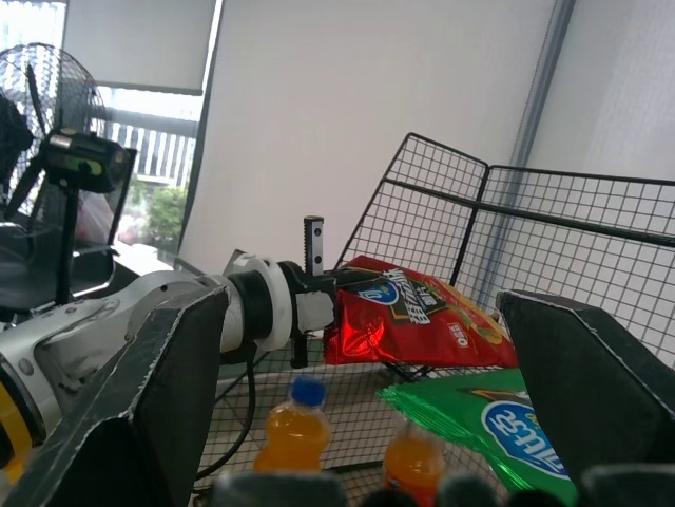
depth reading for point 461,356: 300 mm
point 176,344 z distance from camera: 71 mm
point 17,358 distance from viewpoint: 205 mm
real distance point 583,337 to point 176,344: 70 mm
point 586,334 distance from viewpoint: 71 mm
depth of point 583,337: 72 mm
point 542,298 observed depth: 87 mm
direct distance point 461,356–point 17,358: 268 mm
